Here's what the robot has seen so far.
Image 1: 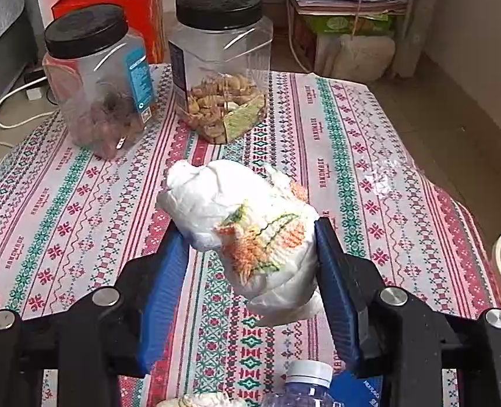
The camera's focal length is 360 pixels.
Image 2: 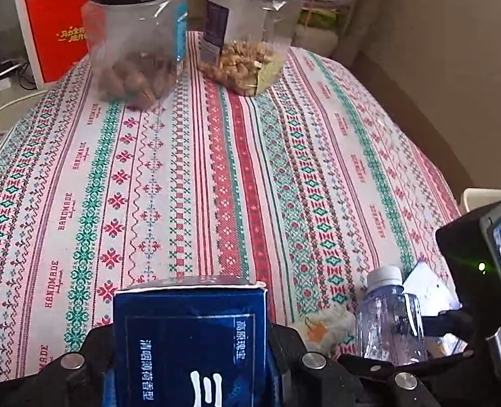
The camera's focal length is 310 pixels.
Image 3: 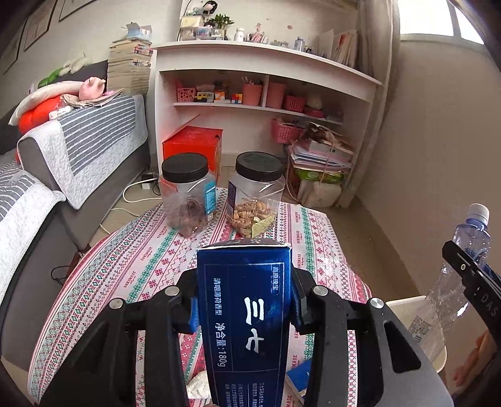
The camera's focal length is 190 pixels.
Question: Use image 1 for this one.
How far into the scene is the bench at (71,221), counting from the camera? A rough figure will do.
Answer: Around 34 centimetres.

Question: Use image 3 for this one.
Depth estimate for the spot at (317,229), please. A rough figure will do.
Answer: Around 47 centimetres.

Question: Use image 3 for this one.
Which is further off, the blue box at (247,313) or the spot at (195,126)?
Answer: The spot at (195,126).

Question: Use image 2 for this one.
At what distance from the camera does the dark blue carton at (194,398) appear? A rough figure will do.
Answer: Around 7 centimetres.

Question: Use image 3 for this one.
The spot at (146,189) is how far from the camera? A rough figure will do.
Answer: Around 97 centimetres.

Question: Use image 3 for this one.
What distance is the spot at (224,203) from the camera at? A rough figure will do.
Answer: Around 51 centimetres.

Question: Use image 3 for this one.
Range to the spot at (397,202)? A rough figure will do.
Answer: Around 69 centimetres.

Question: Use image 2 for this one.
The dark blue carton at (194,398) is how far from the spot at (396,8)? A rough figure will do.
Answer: Around 116 centimetres.

